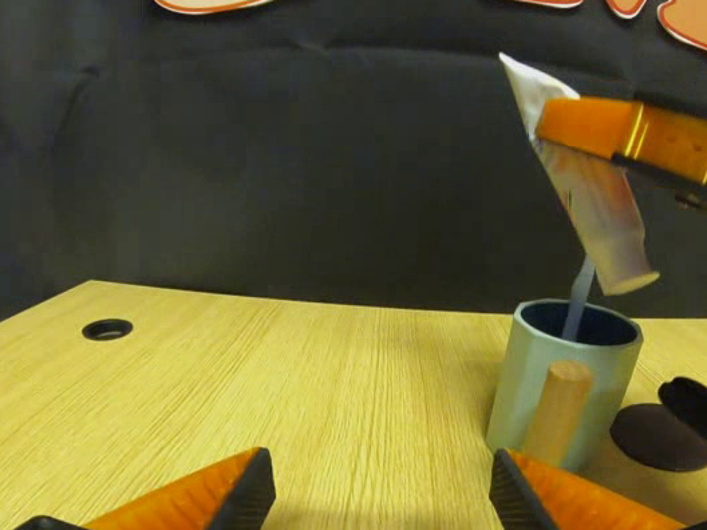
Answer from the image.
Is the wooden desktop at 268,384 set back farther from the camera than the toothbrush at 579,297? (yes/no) Yes
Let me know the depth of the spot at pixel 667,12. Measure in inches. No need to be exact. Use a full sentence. The distance from the camera to the spot at pixel 667,12 is 12 in.
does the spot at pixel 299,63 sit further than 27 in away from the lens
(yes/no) No
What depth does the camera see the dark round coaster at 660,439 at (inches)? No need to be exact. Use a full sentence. Seen from the camera, the dark round coaster at 660,439 lies at a depth of 9 in.
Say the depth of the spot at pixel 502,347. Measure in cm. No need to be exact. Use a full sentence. The spot at pixel 502,347 lies at roughly 42 cm from the camera.
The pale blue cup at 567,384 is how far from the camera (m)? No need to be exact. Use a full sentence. In camera coordinates, the pale blue cup at 567,384 has a depth of 0.18 m.
